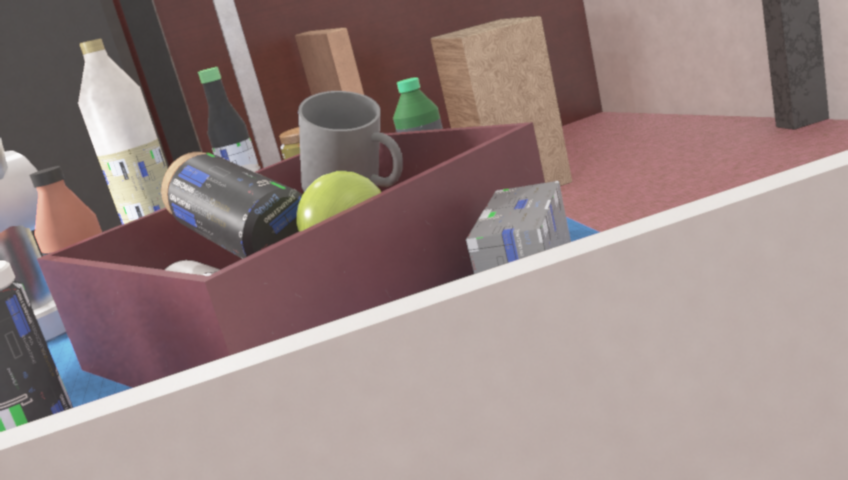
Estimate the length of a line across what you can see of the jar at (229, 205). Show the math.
Real span ~ 7.4 cm
Edge pixels: (214, 242), (246, 169)
Span in pixels = sqrt((246 - 214)**2 + (242 - 169)**2) = 80 px
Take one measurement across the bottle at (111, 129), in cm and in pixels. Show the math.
Real span ~ 8.6 cm
Edge pixels: (91, 137), (149, 116)
Span in pixels = sqrt((149 - 91)**2 + (137 - 116)**2) = 62 px
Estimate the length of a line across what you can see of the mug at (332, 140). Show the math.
Real span ~ 9.8 cm
Edge pixels: (300, 142), (390, 137)
Span in pixels = sqrt((390 - 300)**2 + (142 - 137)**2) = 90 px
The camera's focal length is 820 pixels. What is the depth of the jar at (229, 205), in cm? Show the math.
Distance = focal length * real span / span in pixels = 820 * 7.4 / 80 = 75.8 cm
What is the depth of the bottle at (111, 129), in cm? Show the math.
Distance = focal length * real span / span in pixels = 820 * 8.6 / 62 = 113.7 cm
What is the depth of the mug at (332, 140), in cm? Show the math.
Distance = focal length * real span / span in pixels = 820 * 9.8 / 90 = 89.3 cm
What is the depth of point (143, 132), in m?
1.182
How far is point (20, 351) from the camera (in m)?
0.622
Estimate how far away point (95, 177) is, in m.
2.311
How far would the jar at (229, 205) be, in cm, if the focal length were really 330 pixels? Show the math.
Distance = focal length * real span / span in pixels = 330 * 7.4 / 80 = 30.5 cm
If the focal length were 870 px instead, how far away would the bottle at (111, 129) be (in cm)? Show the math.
Distance = focal length * real span / span in pixels = 870 * 8.6 / 62 = 120.7 cm
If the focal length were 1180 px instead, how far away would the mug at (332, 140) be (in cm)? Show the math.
Distance = focal length * real span / span in pixels = 1180 * 9.8 / 90 = 128.5 cm
